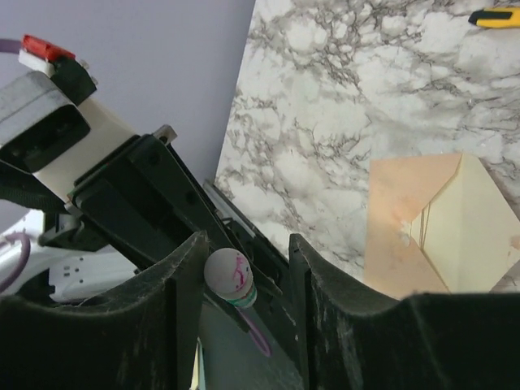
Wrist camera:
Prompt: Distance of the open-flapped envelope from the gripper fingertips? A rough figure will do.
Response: 26 centimeters.

